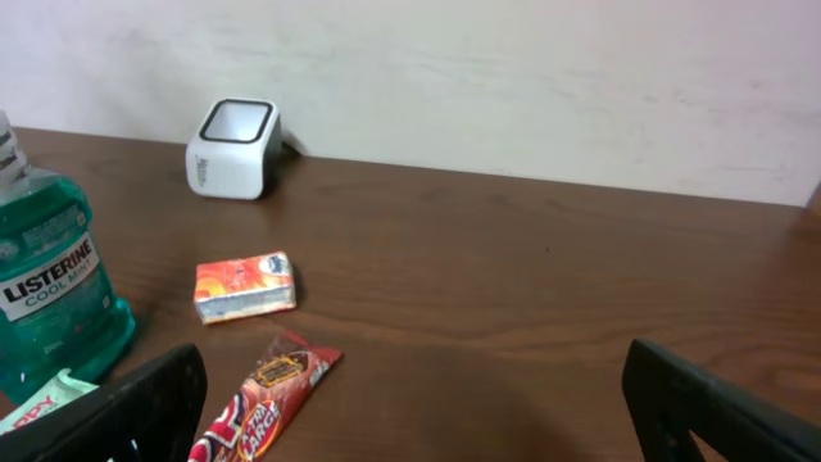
the red candy bar at <262, 393> left/right of gripper: left
the green mouthwash bottle at <53, 294> separation from fingertips: 9.4 inches
jaw tip to the small orange box at <244, 286> distance: 10.1 inches
forward reach from the jaw tips to the red candy bar at <262, 393>: 4.3 inches
